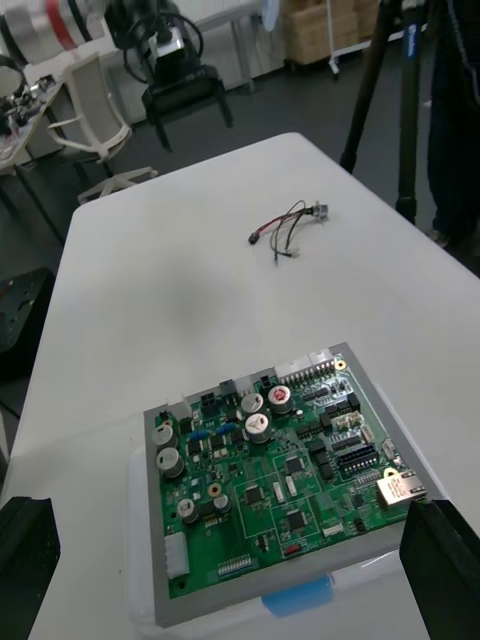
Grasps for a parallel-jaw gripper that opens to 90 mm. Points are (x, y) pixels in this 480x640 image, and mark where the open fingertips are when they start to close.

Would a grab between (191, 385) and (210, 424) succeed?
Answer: No

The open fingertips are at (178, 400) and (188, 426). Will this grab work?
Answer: Yes

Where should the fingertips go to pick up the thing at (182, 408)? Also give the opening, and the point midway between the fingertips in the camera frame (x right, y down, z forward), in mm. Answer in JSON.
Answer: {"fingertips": [[160, 424], [205, 401]], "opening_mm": 42, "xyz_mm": [-43, 78, 332]}

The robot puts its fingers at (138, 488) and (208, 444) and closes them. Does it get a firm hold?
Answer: Yes

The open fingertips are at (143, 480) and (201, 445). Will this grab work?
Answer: Yes

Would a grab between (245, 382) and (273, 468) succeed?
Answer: Yes

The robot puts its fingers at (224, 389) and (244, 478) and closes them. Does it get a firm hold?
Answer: No

